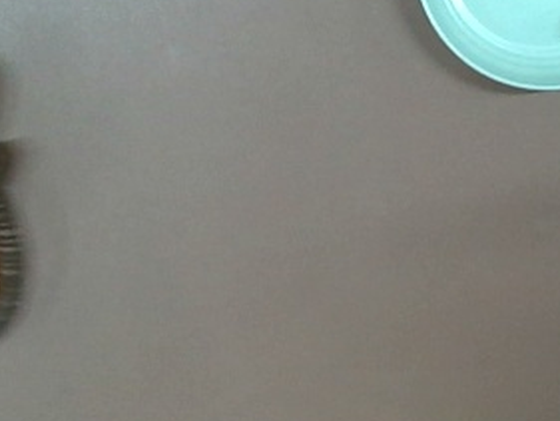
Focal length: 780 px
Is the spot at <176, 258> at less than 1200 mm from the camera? yes
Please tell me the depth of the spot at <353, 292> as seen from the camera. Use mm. 637 mm
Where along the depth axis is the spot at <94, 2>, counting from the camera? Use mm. 604 mm
